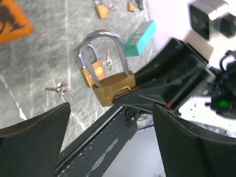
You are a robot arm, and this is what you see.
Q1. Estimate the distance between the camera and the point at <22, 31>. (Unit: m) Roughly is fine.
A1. about 0.21 m

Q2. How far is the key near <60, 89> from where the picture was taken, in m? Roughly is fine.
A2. about 0.31 m

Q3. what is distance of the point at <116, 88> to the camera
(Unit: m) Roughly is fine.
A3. about 0.20 m

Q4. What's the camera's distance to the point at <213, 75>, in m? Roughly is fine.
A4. about 0.18 m

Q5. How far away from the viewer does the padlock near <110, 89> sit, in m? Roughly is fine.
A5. about 0.19 m

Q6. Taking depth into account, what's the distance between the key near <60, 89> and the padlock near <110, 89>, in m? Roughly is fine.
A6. about 0.16 m

